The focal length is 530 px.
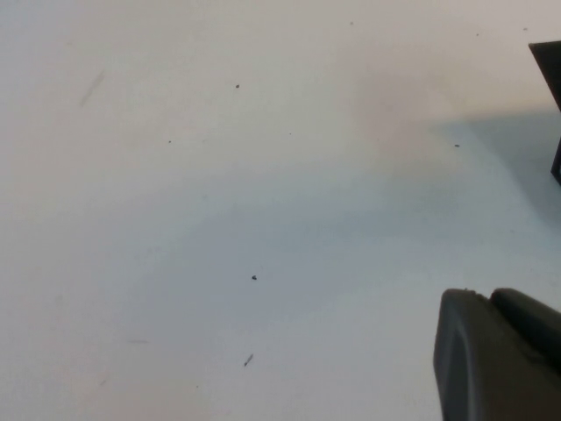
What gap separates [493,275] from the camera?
10.83 inches

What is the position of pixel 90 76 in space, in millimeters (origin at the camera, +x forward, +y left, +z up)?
(486, 170, 128)

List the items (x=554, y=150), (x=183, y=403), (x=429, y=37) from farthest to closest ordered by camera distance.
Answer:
(x=429, y=37) → (x=554, y=150) → (x=183, y=403)

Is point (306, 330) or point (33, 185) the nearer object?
point (306, 330)

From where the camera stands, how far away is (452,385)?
0.070 metres

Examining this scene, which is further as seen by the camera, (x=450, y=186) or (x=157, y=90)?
(x=157, y=90)

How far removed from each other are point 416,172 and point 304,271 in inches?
4.21

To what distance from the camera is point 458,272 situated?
279mm

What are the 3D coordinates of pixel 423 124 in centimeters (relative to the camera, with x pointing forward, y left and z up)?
(37.8, -10.4, 6.7)

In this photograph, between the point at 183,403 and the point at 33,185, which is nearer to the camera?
the point at 183,403

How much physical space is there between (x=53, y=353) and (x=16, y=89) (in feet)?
0.995

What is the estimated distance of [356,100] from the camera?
0.412 m

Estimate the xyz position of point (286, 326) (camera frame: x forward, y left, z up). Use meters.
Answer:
(0.269, -0.005, -0.056)

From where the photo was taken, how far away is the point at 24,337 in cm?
28.5

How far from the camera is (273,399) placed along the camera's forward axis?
242 mm

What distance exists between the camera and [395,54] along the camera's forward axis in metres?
0.454

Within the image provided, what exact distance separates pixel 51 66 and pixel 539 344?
1.709 feet

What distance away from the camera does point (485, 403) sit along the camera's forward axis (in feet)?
0.214

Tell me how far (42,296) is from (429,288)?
0.706 feet

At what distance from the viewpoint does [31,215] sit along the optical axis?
1.174 ft

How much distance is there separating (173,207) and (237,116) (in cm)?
10.8

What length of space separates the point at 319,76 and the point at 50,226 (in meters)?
0.242

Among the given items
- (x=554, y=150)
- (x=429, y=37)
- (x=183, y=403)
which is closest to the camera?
(x=183, y=403)
